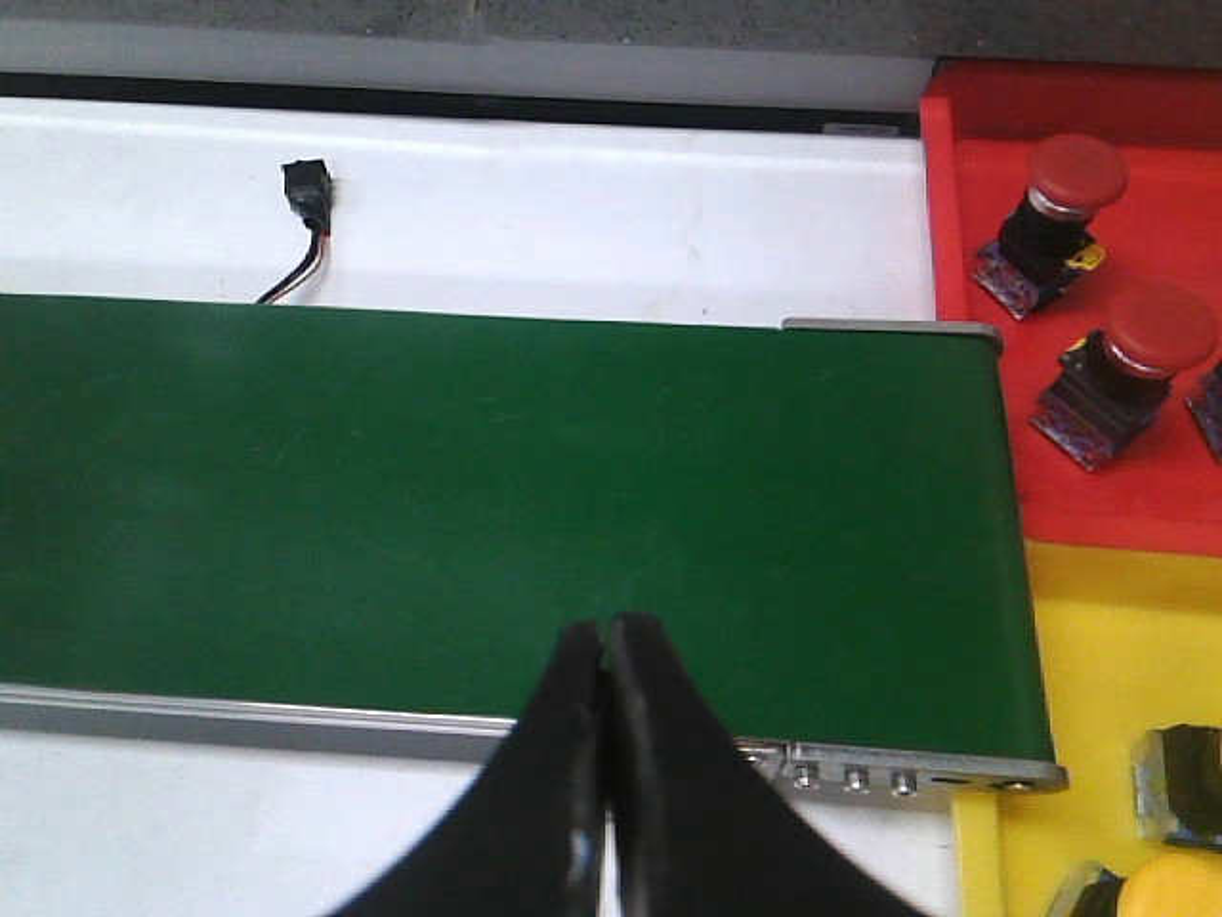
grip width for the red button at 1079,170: 0.036m
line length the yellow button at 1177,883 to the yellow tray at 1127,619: 0.125m
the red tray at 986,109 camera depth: 0.458m
